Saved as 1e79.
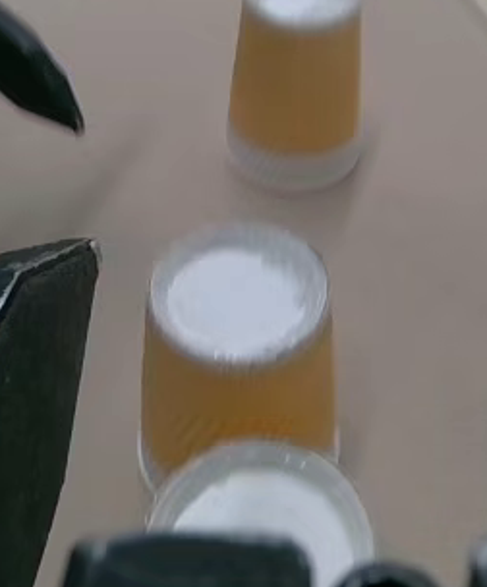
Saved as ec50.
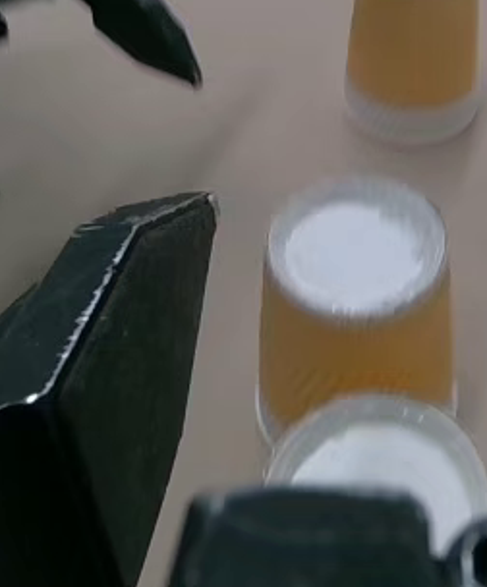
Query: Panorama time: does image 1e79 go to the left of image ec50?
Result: No.
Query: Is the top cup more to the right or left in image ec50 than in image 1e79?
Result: Right.
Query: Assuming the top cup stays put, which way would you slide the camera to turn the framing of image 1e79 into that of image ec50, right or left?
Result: Left.
